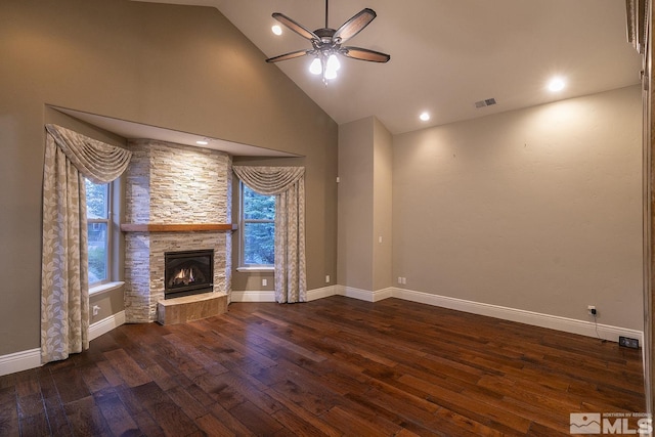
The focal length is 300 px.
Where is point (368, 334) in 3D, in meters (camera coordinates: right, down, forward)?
(0.55, 1.53, 4.02)

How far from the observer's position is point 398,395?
2.59m

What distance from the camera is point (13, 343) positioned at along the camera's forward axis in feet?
9.75

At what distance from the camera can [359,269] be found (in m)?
5.80

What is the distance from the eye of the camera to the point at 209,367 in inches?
121

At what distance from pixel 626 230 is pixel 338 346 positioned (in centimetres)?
382

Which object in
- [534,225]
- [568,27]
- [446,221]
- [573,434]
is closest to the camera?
[573,434]

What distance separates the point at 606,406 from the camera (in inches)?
97.3

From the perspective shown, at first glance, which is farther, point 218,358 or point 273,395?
point 218,358

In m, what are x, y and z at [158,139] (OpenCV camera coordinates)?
(-2.50, -1.16, 4.47)

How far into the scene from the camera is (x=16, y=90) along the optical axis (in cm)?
296

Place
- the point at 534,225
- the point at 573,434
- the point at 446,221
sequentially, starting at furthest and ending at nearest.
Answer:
the point at 446,221, the point at 534,225, the point at 573,434

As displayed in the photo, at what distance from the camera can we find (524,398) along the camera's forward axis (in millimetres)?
2570

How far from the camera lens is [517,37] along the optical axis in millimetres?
3588

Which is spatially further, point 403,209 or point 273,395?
point 403,209

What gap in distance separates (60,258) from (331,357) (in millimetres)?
3092

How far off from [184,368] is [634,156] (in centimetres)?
570

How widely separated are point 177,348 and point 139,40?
376cm

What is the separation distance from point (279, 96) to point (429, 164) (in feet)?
9.61

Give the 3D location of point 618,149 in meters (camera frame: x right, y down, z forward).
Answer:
(3.64, -0.86, 3.79)

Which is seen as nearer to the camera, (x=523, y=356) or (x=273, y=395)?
(x=273, y=395)

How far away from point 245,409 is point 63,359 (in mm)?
2301

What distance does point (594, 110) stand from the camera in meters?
3.97
